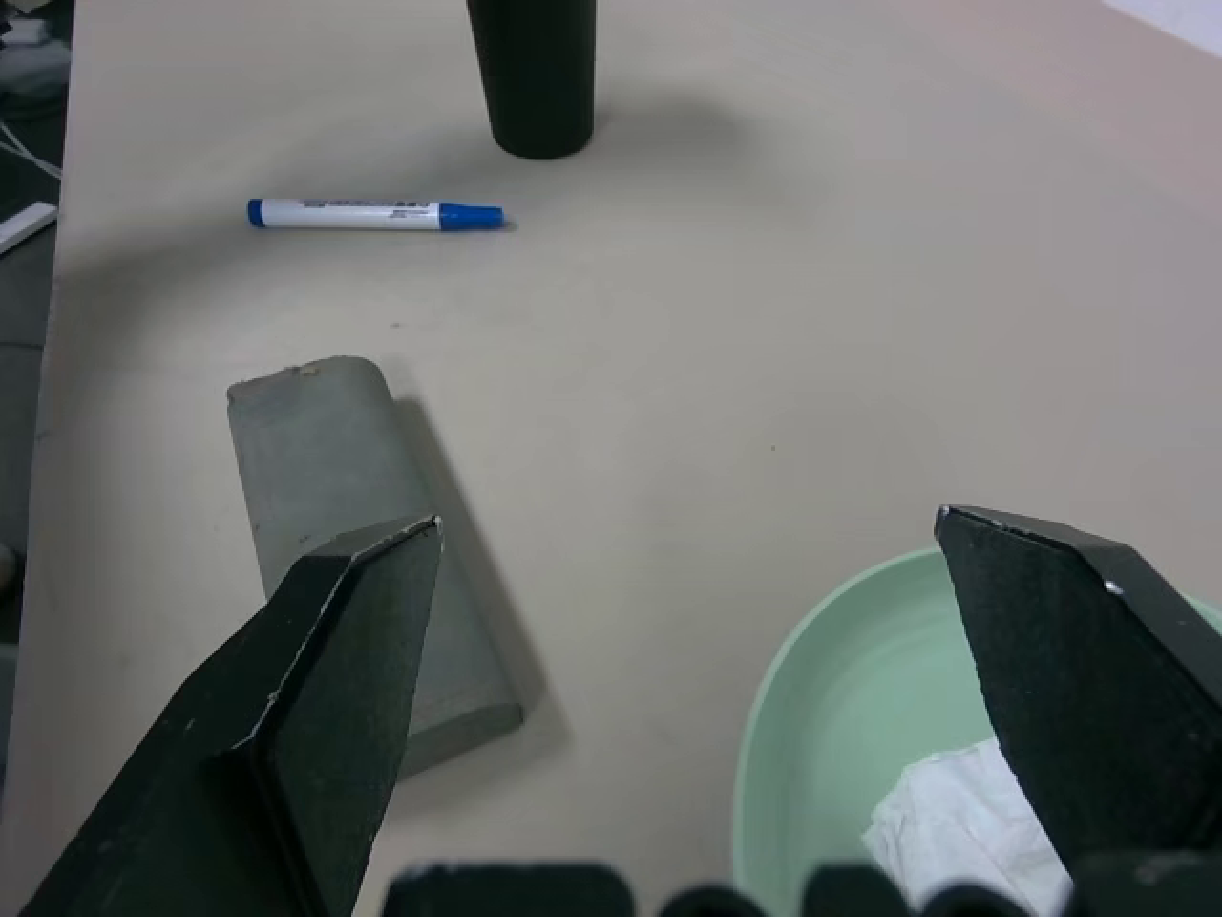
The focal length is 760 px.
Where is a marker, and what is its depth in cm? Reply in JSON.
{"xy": [294, 214], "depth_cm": 35.4}
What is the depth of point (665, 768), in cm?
21.5
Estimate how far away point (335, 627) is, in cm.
7.0
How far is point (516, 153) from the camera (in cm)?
40.6
